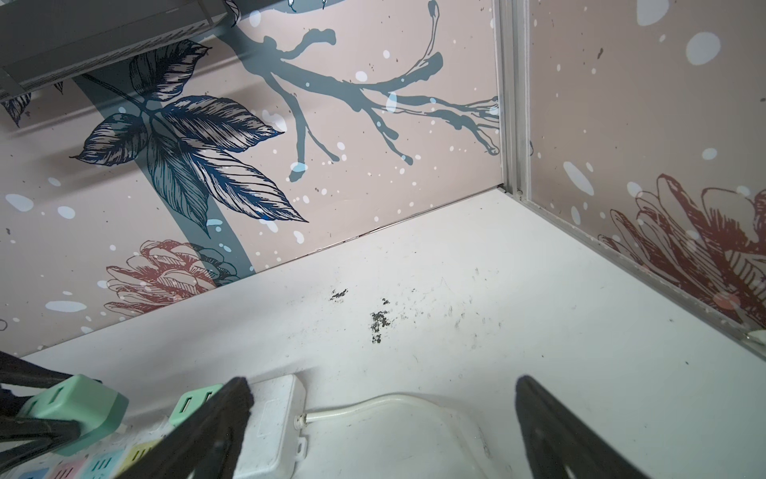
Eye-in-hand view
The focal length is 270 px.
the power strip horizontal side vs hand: left
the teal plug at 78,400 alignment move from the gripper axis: left by 0.213 m, down by 0.096 m
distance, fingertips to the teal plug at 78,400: 0.242 m
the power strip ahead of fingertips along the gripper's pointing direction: 0.065 m
